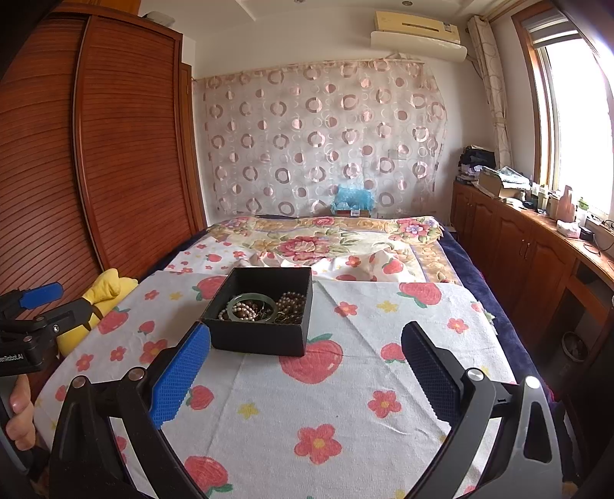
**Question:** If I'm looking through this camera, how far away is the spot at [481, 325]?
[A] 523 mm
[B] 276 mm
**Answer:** [B] 276 mm

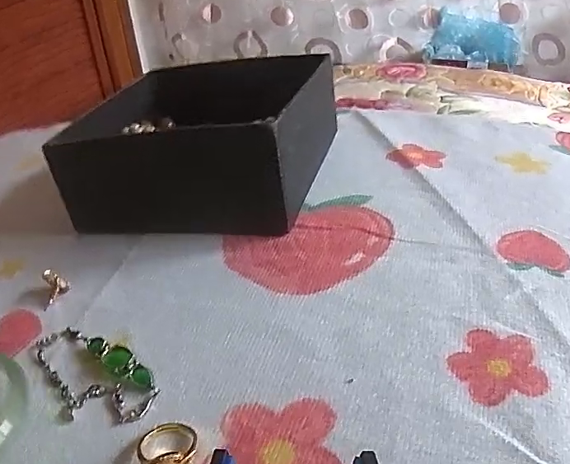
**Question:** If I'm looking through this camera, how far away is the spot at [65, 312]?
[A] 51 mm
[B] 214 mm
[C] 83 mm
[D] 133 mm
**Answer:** [B] 214 mm

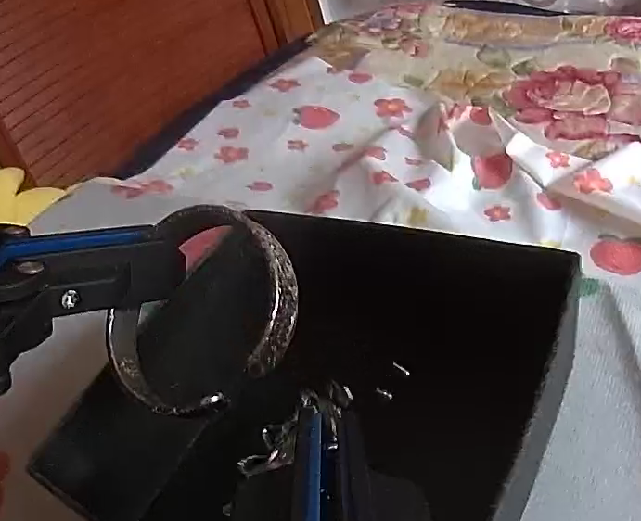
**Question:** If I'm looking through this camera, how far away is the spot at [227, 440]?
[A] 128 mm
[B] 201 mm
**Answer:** [B] 201 mm

